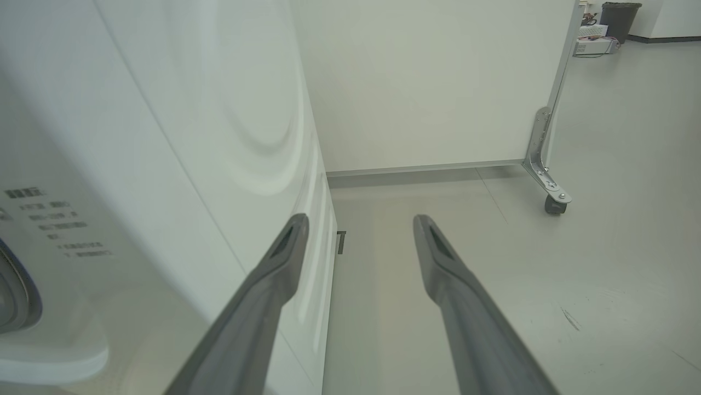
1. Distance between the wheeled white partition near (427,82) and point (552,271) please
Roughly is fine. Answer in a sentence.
The distance separating the wheeled white partition near (427,82) and point (552,271) is roughly 54 centimetres.
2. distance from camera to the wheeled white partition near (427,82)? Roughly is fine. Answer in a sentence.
The wheeled white partition near (427,82) has a depth from the camera of 67 centimetres.
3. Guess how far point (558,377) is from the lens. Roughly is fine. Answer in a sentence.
The picture puts point (558,377) at a depth of 42 centimetres.
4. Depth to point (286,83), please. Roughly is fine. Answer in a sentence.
Point (286,83) appears at a camera distance of 41 centimetres.
